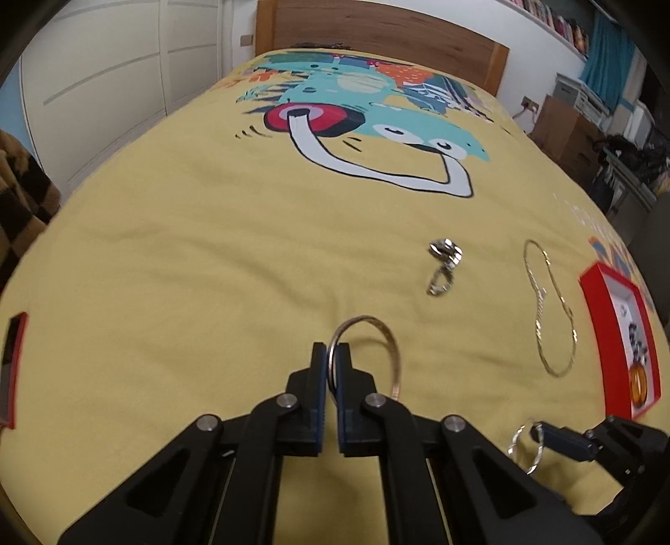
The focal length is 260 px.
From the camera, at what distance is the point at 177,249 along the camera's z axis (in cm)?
20.1

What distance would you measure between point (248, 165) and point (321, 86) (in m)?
0.529

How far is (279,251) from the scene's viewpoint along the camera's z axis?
0.207 meters

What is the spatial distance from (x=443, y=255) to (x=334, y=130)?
0.275 m

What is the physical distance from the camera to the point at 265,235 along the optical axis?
216mm

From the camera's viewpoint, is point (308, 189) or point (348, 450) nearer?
point (348, 450)

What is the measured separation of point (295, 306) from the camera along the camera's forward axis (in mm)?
179

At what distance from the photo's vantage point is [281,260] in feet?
0.660

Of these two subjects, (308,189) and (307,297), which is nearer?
(307,297)

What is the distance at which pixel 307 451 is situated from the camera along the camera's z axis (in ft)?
0.218

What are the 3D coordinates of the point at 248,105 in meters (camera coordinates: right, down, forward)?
(-0.184, -0.392, 0.450)

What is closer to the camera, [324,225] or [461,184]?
[324,225]

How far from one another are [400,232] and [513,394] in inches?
6.85

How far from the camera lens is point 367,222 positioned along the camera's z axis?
0.234 m

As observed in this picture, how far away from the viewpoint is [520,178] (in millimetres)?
366

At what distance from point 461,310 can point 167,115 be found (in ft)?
4.409

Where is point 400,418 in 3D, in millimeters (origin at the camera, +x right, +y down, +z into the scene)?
(21, 41, 69)
